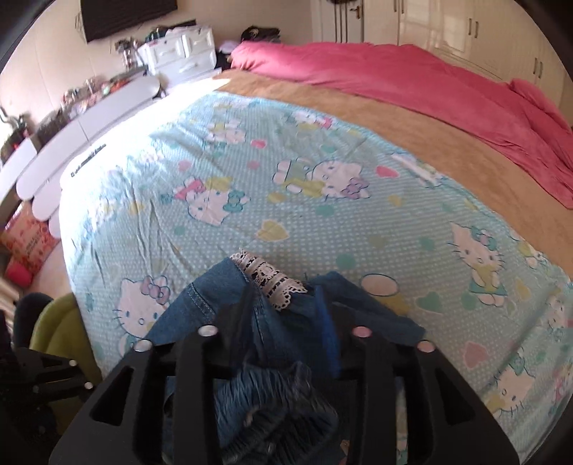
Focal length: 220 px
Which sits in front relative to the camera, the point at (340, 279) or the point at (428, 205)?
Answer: the point at (340, 279)
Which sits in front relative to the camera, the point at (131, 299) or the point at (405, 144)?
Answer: the point at (131, 299)
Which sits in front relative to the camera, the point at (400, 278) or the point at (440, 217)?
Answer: the point at (400, 278)
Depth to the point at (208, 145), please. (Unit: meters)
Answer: 0.362 m
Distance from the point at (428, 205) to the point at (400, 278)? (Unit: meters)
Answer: 0.122 m
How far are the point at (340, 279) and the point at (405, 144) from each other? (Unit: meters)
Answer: 0.309 m
